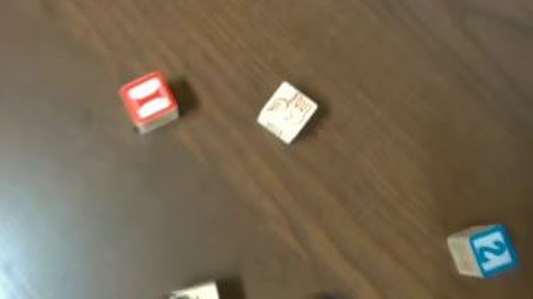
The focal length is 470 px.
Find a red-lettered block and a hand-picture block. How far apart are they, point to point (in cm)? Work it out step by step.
Red-lettered block: pixel (150, 101), depth ~ 32.5 cm
Hand-picture block: pixel (480, 244), depth ~ 32.8 cm
Gap in the image plane ~ 25.1 cm
Depth gap = 32.8 - 32.5 = 0.3 cm
Straight-line distance = sqrt(gap in the image plane**2 + depth gap**2) = sqrt(25.1**2 + 0.3**2) = 25.1 cm
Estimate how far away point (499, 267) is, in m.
0.326
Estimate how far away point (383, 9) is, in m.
0.388
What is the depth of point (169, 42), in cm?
36.7
